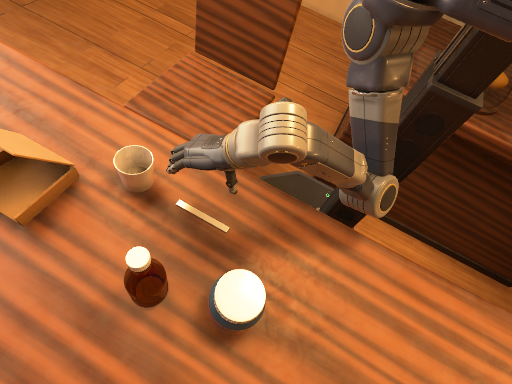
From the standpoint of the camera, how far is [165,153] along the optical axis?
0.724 meters

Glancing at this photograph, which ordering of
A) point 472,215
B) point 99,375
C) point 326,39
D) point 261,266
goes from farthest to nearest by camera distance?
point 326,39 > point 472,215 > point 261,266 > point 99,375

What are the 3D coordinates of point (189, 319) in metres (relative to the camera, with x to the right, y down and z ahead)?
(-0.120, 0.230, 0.539)

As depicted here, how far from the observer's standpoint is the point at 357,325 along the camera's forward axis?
592 mm

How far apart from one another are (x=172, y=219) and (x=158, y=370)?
0.276 meters

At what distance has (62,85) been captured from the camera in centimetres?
77.5

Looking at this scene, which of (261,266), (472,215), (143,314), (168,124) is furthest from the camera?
(472,215)

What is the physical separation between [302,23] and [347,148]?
2.713m

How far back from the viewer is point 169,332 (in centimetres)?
52.2

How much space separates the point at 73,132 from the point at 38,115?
0.317 ft

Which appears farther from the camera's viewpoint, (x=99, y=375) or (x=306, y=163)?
(x=99, y=375)

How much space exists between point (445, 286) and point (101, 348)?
2.327 feet

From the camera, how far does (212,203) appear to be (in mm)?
676

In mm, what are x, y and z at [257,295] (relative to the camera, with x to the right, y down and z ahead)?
(2, 171, 496)

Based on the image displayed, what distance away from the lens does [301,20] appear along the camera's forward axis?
9.106 feet

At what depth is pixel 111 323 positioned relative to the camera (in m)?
0.512

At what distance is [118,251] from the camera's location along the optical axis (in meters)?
0.579

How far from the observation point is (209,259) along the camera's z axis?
605 mm

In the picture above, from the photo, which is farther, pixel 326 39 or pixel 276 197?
pixel 326 39

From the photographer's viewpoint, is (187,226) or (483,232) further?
(483,232)

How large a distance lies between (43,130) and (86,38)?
5.818 ft

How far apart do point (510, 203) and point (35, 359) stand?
1.667 m

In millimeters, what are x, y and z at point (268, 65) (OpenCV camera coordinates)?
(55, -561, 1329)
